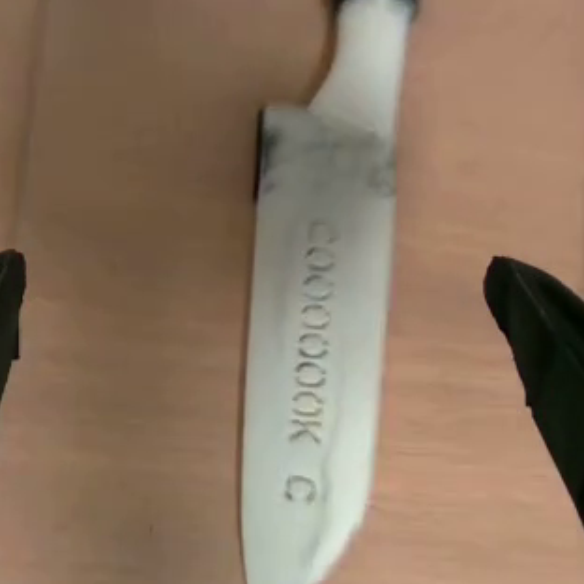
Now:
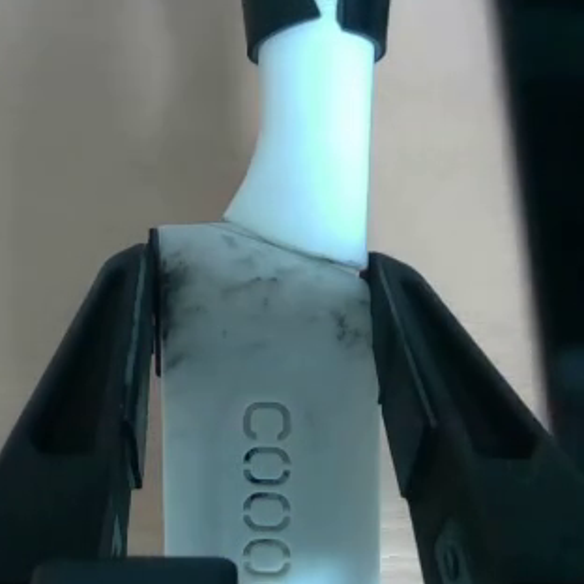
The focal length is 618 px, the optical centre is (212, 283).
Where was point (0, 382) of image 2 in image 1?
[105, 179]
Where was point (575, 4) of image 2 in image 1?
out of view
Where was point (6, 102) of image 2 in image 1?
out of view
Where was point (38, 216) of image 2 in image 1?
[147, 24]
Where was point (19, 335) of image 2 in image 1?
[124, 137]
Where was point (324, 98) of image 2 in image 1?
out of view
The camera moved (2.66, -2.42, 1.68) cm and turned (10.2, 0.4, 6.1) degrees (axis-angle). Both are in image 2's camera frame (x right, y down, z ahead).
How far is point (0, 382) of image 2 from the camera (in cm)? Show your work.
Match in image 1: (105, 179)
Lens distortion: small
Corrected for the turn = (105, 179) rotated by (-10.2, -0.4, -6.1) degrees = (97, 302)
Parallax in x = 97 - 0 = 97 px
Pixels from centre = 97 - 212 = -115 px
Depth = (focal length * move right - pixels from centre * move ahead) / parallax = (618 * 2.66 - (-115) * 1.68) / 97 = (1643.88 - (-193.2)) / 97 = 1837.08 / 97 = 18.9 cm
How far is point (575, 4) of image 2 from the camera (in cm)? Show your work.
Match in image 1: out of view, so can't triangulate
Depth ~ 24.5 cm
